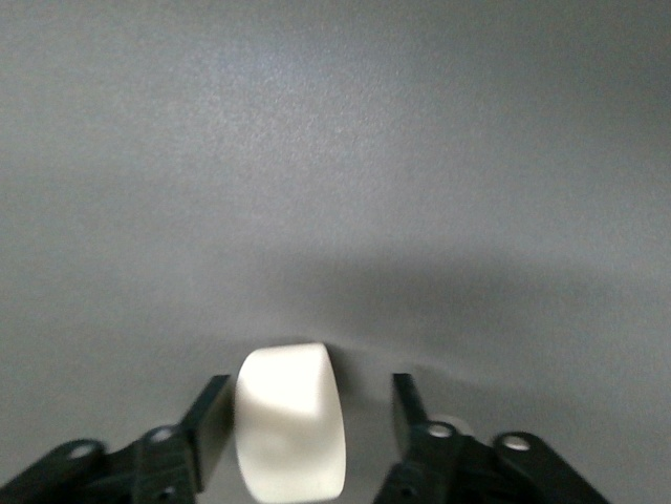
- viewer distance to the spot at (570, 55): 15.5cm
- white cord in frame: N
